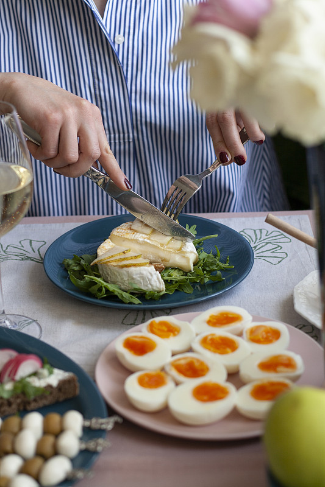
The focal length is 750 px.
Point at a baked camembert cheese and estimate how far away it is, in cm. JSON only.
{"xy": [142, 256], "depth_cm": 76.9}
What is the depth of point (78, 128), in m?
0.785
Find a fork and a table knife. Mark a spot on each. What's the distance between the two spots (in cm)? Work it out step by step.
Fork: at (188, 186), depth ≈ 83.2 cm
Table knife: at (127, 199), depth ≈ 79.6 cm
Difference across the image ≈ 6.9 cm
Depth difference = 83.2 - 79.6 = 3.6 cm
Straight-line distance = √(difference across the image² + depth difference²) = √(6.9² + 3.6²) = 7.8 cm
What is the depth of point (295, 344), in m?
0.610
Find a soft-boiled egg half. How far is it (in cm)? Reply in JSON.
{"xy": [202, 401], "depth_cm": 55.1}
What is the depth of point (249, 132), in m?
0.905
